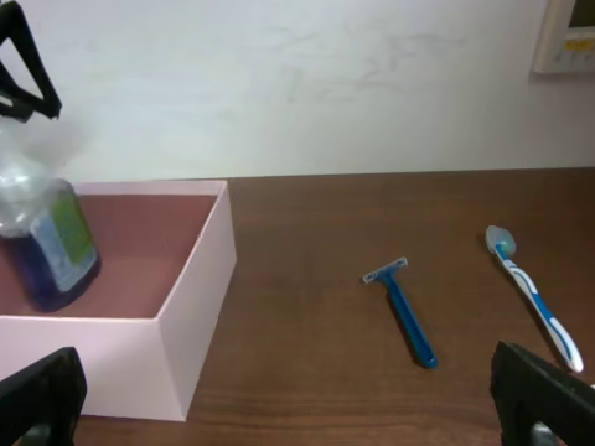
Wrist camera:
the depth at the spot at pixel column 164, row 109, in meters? about 0.576 m
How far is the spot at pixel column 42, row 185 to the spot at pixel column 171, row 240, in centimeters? about 13.1 cm
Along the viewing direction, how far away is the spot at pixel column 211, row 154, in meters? about 0.613 m
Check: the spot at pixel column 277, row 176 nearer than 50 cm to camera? nope
